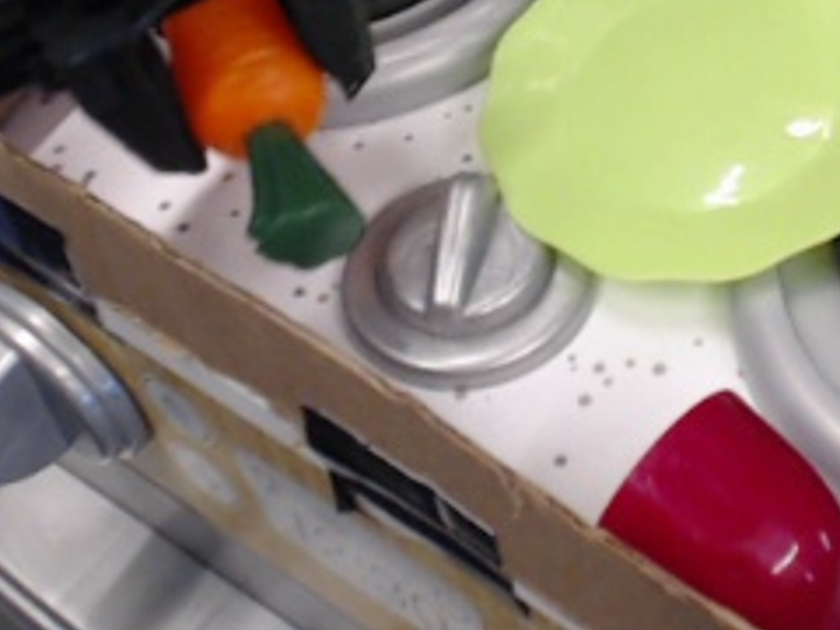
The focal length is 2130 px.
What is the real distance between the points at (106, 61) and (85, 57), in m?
0.004
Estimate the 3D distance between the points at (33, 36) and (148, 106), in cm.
2.8
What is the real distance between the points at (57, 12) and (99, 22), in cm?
0.8
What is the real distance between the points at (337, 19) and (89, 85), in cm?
5.0
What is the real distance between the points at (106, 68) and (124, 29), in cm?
1.1
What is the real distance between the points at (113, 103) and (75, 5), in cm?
2.2
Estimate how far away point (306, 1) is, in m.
0.42
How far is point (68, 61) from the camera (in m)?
0.40
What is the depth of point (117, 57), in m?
0.41
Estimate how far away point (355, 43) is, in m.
0.43
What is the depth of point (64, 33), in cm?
40.3
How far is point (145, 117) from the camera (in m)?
0.42
